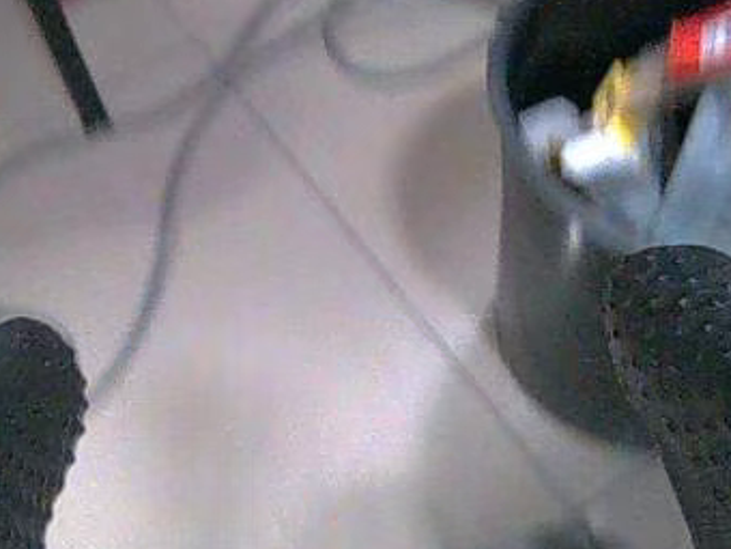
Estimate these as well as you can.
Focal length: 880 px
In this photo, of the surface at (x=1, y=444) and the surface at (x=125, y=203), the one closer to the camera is the surface at (x=1, y=444).
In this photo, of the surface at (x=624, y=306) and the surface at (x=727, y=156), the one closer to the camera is the surface at (x=624, y=306).
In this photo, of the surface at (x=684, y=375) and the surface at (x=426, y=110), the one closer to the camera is the surface at (x=684, y=375).
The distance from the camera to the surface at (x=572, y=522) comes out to 56.5 centimetres.
